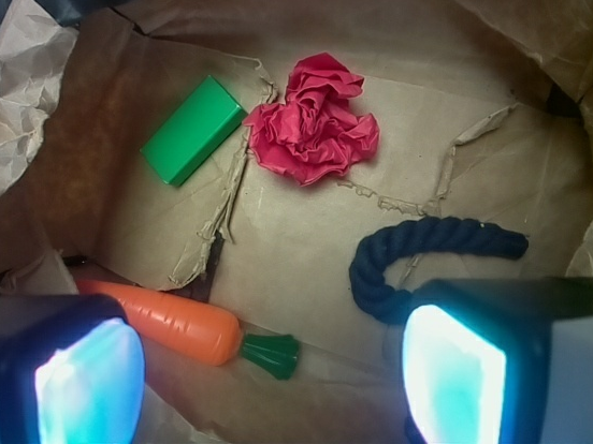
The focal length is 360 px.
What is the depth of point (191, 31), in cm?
22.0
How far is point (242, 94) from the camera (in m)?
0.209
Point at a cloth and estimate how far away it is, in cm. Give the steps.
Pixel: (306, 138)
Endpoints: (276, 172), (363, 78)
Size in pixels = √((363 - 276)² + (172 - 78)²) = 128 px
Real size ≈ 5.8 cm
Depth = focal length · real size / size in pixels = 360 · 5.8 / 128 = 16.3 cm
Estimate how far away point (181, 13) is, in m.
0.208
